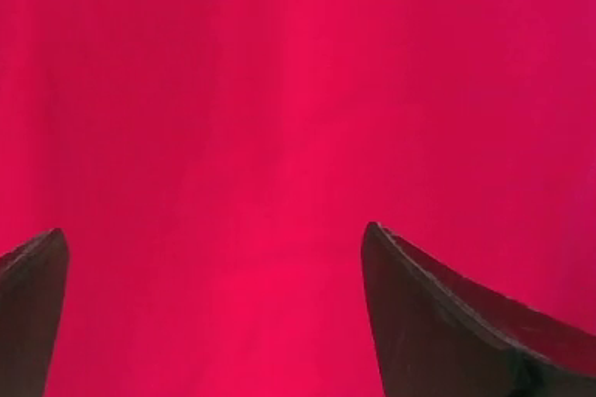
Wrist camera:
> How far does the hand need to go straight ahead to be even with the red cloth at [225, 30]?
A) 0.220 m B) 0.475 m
A
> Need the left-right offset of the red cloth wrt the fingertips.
Right: 0.007 m.
